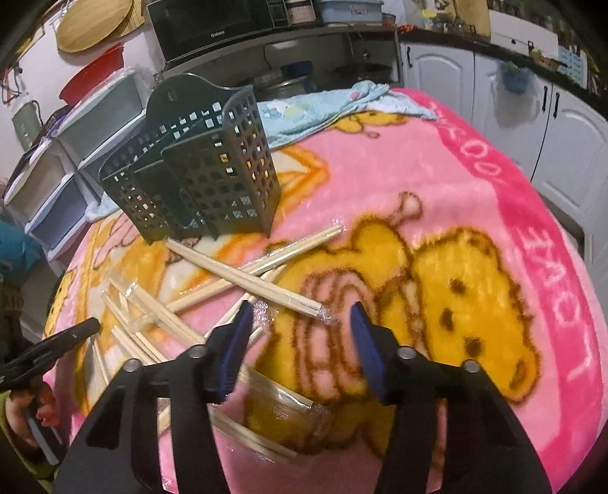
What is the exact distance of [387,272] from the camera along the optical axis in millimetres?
163

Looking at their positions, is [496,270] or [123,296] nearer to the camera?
[496,270]

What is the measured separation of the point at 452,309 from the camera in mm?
131

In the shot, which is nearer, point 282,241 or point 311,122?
point 282,241

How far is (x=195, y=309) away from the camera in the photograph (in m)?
0.177

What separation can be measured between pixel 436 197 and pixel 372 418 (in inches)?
7.24

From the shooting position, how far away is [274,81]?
2.500 feet

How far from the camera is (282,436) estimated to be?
106 millimetres

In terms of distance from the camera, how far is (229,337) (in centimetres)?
9.0

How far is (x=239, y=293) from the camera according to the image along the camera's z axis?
0.179m

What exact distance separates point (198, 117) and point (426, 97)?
0.476 metres

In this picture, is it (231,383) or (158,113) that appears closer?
(231,383)

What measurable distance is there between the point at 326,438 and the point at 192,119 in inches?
11.37

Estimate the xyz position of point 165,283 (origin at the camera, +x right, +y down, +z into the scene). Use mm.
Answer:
(-137, 34, 204)

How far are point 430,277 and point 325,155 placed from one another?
20.0 centimetres

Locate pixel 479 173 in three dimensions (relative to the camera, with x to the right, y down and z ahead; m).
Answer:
(0.209, -0.089, 0.205)

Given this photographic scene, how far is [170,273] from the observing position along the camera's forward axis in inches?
8.33

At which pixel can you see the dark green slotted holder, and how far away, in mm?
(205,179), 170 mm
